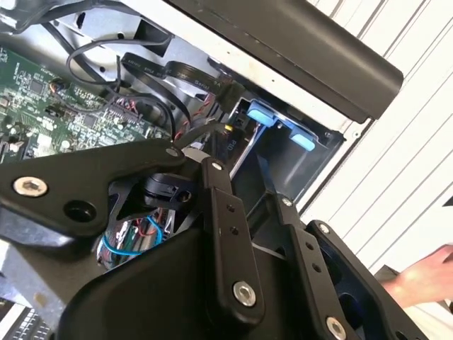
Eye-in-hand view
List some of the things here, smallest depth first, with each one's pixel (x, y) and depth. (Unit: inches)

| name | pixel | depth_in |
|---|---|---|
| black ribbon cable | [188, 74] | 5.0 |
| green circuit board | [34, 123] | 11.9 |

